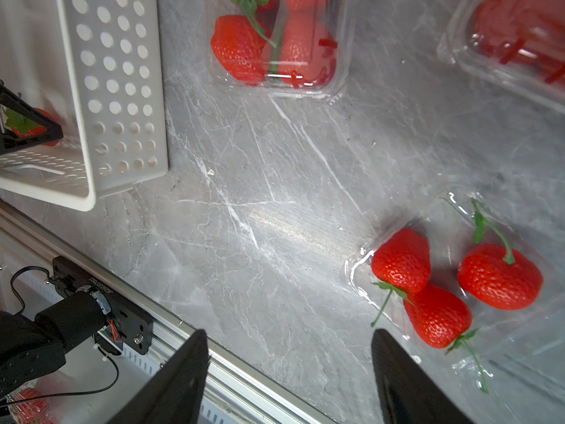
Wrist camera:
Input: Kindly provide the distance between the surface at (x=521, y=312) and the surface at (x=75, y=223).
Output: 51.2 cm
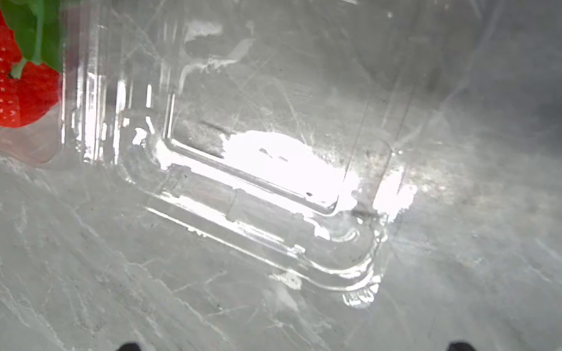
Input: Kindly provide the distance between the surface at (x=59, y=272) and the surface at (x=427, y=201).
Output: 18.7 cm
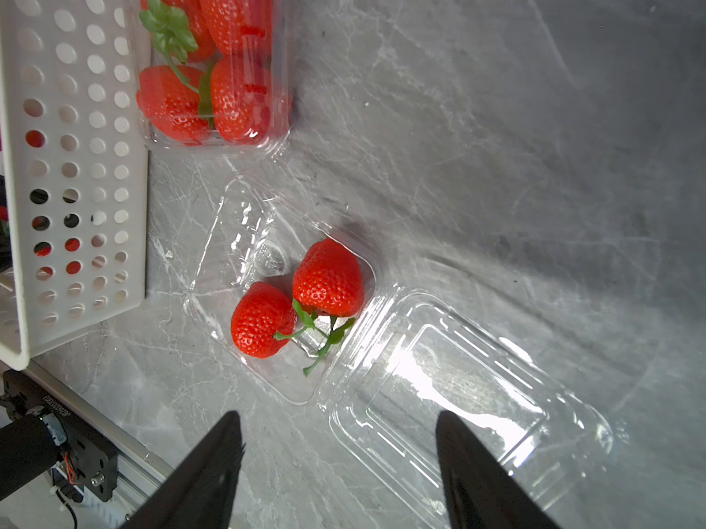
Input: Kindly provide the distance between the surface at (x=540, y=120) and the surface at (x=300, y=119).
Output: 12.2 cm
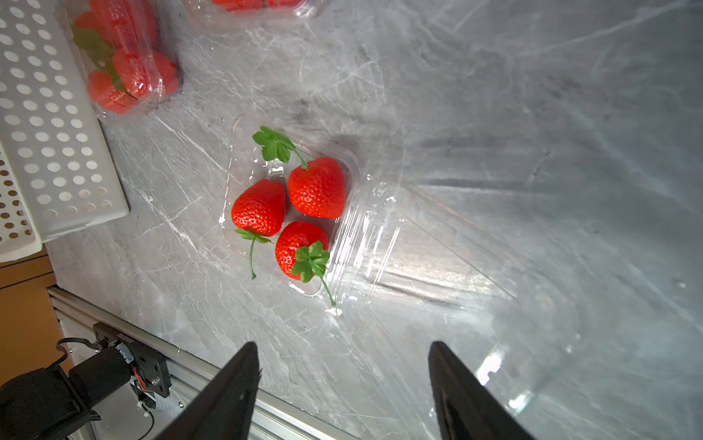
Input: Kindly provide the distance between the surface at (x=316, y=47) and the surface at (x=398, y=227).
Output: 12.5 cm
